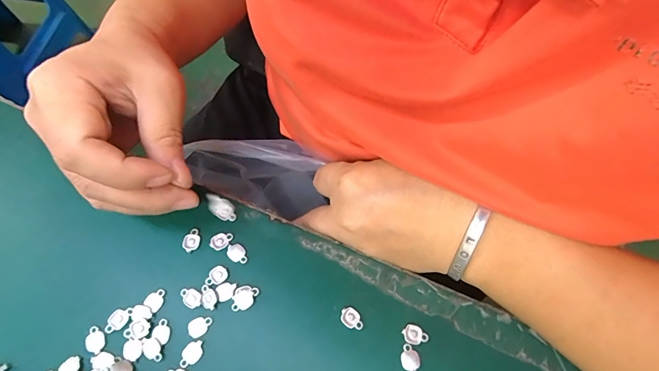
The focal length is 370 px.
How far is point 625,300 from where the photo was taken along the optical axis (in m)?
0.167

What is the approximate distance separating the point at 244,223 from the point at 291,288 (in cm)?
5.1

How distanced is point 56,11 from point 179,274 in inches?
48.11

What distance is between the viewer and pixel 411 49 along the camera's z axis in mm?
178

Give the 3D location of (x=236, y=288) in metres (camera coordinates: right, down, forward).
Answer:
(-0.054, 0.060, 0.213)

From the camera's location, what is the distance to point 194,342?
0.202 metres

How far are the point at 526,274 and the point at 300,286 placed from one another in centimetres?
12.0

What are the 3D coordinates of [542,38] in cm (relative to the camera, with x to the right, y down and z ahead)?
(7.9, -5.4, 13.6)

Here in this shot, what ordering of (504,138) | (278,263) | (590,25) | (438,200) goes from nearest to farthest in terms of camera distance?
1. (590,25)
2. (504,138)
3. (438,200)
4. (278,263)

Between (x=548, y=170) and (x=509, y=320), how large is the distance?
9.8 centimetres

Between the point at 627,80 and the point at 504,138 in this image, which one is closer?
the point at 627,80

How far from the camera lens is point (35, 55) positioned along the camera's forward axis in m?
1.031

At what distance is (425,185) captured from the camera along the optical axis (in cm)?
20.0

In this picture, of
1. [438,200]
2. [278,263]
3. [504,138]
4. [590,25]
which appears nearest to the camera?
[590,25]

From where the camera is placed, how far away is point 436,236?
0.648 feet

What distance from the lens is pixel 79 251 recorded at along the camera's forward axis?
0.225 metres

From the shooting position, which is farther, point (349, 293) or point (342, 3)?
point (349, 293)

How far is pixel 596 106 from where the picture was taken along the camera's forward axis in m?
0.139

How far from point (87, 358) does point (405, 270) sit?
183 millimetres

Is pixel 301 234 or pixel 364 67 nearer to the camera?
pixel 364 67

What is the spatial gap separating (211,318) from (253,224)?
59 millimetres

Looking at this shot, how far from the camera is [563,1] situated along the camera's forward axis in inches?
4.98

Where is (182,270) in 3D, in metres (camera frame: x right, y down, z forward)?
(-0.087, 0.051, 0.218)
